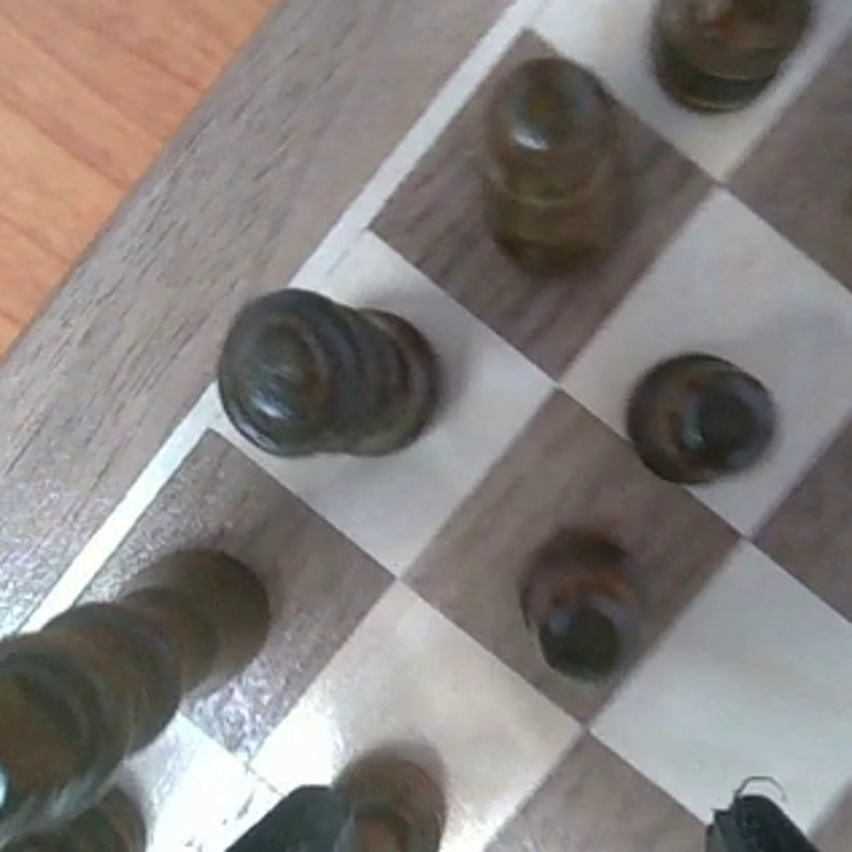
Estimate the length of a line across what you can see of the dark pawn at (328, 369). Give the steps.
Physical size ≈ 1.2 cm
Opposite edges: (328, 300), (328, 451)
Size in the image = 451 - 300 = 151 px
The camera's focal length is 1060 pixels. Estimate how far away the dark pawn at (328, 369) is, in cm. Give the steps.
Distance from the camera = focal length * physical size / size in the image = 1060 * 1.2 / 151 = 8.4 cm
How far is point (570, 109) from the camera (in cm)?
8.6
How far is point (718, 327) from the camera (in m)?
0.127
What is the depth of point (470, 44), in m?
0.126
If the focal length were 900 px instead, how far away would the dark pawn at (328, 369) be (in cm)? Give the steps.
Distance from the camera = focal length * physical size / size in the image = 900 * 1.2 / 151 = 7.2 cm
